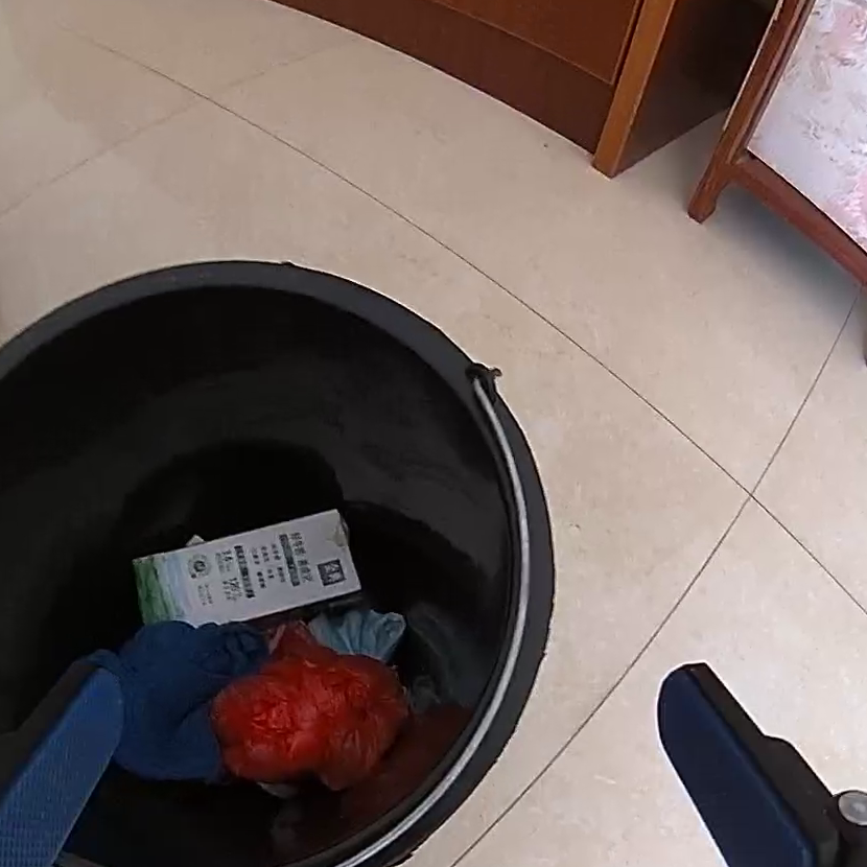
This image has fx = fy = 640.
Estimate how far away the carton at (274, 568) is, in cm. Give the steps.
True size ≈ 13.0 cm
Endpoints: (138, 598), (350, 552)
Size in pixels = √((350 − 138)² + (598 − 552)²) = 217 px
Distance from the camera = focal length × true size / size in pixels = 640 × 13.0 / 217 = 38.3 cm
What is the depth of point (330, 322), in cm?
25.1
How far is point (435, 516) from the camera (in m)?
0.298
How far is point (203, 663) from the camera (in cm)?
32.1
